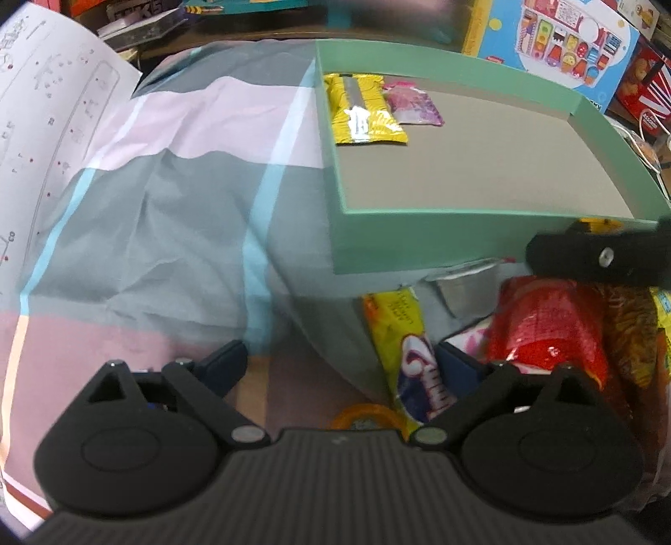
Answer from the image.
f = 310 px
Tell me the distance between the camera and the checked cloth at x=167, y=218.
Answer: 19.1 centimetres
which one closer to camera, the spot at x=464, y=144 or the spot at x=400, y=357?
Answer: The spot at x=400, y=357
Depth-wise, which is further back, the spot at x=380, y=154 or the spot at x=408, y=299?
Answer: The spot at x=380, y=154
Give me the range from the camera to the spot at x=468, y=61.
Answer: 27.4 centimetres
